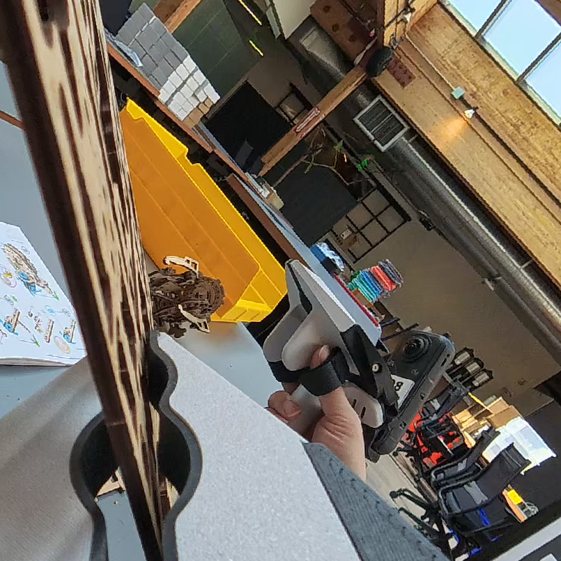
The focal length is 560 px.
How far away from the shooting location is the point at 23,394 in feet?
0.947

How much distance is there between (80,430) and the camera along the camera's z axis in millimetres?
90

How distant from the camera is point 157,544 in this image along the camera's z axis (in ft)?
0.296

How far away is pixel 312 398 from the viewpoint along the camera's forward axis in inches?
18.01

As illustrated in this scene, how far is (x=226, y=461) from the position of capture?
0.088 m

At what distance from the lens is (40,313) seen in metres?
0.366
